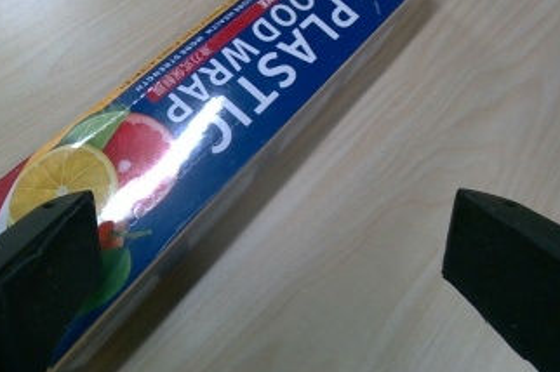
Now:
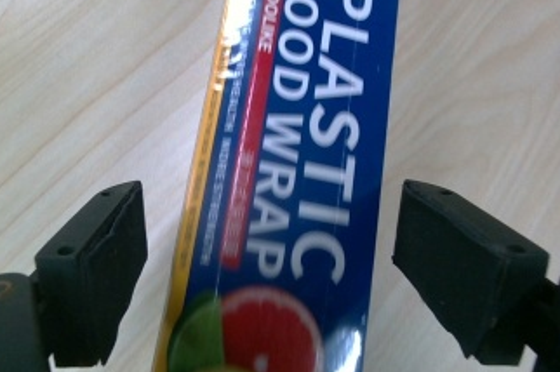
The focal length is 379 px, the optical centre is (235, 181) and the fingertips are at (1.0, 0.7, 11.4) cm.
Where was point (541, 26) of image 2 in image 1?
[505, 95]
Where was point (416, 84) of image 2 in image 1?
[405, 133]
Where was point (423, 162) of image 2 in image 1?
[415, 197]
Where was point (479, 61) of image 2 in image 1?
[457, 118]
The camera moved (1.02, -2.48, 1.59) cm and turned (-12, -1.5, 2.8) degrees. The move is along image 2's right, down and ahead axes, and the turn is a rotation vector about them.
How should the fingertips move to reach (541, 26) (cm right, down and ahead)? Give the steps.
Match in image 1: (505, 95)
Lens distortion: small
With the camera's turn undone = (505, 95) rotated by (12, 1.5, -2.8) degrees = (536, -12)
Shift in y = -12 - 26 = -38 px
Pixels from centre = -12 - 181 = -193 px
Depth = (focal length × move down - pixels from centre × move ahead) / shift = (379 × (-2.48) - (-193) × 1.59) / (-38) = (-939.92 - (-306.87)) / (-38) = -633.05 / (-38) = 16.7 cm
Right of the camera ≈ 13.7 cm
Down from the camera ≈ -6.9 cm
From the fingertips = (right, down, depth) - fingertips = (13.7, -6.9, 16.7) - (1.0, 0.7, 11.4) = (12.7, -7.6, 5.3) cm
Is that point where the fingertips would close? no
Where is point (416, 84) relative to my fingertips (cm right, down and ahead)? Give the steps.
Match in image 1: (405, 133)
Lens distortion: small
With the camera's turn undone = (405, 133) rotated by (12, 1.5, -2.8) degrees = (422, 38)
Shift in y = 38 - 84 = -46 px
Pixels from centre = 38 - 181 = -143 px
Depth = (focal length × move down - pixels from centre × move ahead) / shift = (379 × (-2.48) - (-143) × 1.59) / (-46) = (-939.92 - (-227.37)) / (-46) = -712.55 / (-46) = 15.5 cm
Right of the camera = (x - centre x) × depth / focal length = (416 - 235) × 15.5 / 379 = 7.4 cm
Down from the camera = (y - centre y) × depth / focal length = (84 - 181) × 15.5 / 379 = -4.0 cm
From the fingertips = (right, down, depth) - fingertips = (7.4, -4.0, 15.5) - (1.0, 0.7, 11.4) = (6.4, -4.7, 4.1) cm
Is that point where the fingertips would close? no
